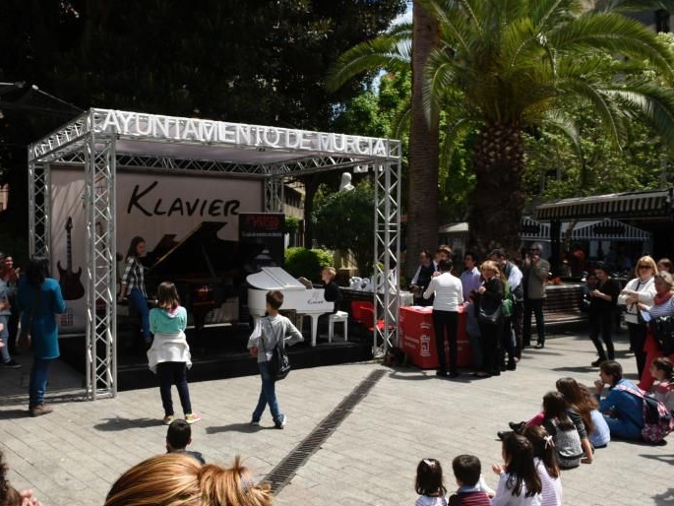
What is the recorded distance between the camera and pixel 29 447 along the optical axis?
647 cm

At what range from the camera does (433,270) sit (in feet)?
42.4

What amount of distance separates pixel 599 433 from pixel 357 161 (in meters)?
6.44

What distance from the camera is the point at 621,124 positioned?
1386 centimetres

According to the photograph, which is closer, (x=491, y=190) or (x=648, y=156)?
(x=491, y=190)

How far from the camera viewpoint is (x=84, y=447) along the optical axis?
6524 mm

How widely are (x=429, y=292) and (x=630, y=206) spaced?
1435 centimetres

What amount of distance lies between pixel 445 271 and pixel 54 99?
9.09m

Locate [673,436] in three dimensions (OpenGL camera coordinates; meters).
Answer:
(3.65, -2.00, -7.54)

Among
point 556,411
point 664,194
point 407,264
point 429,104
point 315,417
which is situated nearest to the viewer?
point 556,411

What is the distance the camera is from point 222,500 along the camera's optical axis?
1.45m

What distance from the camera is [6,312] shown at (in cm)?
1023

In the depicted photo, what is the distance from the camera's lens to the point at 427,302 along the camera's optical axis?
1247cm

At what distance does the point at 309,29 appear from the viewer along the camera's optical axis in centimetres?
2016

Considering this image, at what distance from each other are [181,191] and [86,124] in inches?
243

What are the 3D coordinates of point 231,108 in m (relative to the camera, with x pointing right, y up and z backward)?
(-2.90, 3.96, -18.23)

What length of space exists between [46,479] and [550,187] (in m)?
29.8

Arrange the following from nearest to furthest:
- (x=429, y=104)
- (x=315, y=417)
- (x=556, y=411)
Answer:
(x=556, y=411), (x=315, y=417), (x=429, y=104)

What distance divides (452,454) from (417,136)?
31.5 ft

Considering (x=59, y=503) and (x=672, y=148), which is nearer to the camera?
(x=59, y=503)

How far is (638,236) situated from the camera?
2949 centimetres

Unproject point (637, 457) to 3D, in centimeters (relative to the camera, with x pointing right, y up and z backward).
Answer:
(293, -200, -674)

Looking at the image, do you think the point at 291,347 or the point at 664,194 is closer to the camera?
the point at 291,347
